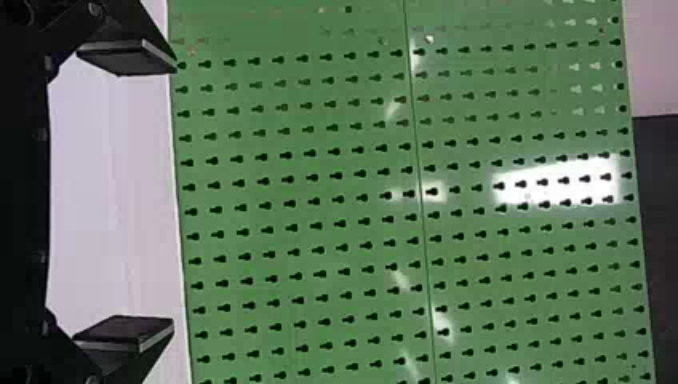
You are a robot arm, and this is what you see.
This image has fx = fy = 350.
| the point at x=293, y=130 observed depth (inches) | 28.0 |
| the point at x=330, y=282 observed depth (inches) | 27.9 |
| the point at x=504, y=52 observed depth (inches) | 29.4 |
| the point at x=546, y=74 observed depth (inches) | 29.6 |
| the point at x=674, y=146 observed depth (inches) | 35.4 |
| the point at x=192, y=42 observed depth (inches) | 27.5 |
